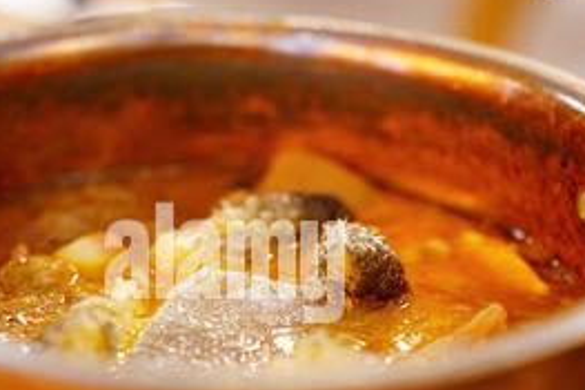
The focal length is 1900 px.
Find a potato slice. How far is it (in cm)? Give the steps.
Position in the image: (501, 261)
Opposite edges: (461, 235), (546, 293)
Apparent span = √((546 - 461)² + (293 - 235)²) = 103 px
Real span ≈ 2.4 cm
Depth = focal length × real span / apparent span = 1900 × 2.4 / 103 = 44.3 cm
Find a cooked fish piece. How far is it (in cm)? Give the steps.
Position in the image: (363, 261)
Opposite edges: (328, 223), (397, 297)
Apparent span = √((397 - 328)² + (297 - 223)²) = 101 px
Real span ≈ 2.2 cm
Depth = focal length × real span / apparent span = 1900 × 2.2 / 101 = 41.4 cm
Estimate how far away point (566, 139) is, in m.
0.43
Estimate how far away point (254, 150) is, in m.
0.48
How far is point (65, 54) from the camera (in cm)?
45.9
